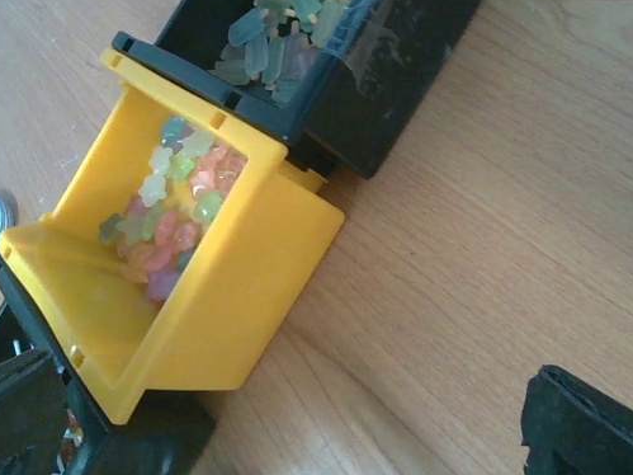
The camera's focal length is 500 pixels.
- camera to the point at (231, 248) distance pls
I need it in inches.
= 7.2
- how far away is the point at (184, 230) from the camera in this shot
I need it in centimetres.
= 28.7
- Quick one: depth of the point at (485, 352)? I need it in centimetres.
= 19.7
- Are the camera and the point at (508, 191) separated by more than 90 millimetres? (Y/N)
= Y
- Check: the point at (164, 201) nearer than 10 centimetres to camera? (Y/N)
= N
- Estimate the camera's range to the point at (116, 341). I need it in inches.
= 8.5
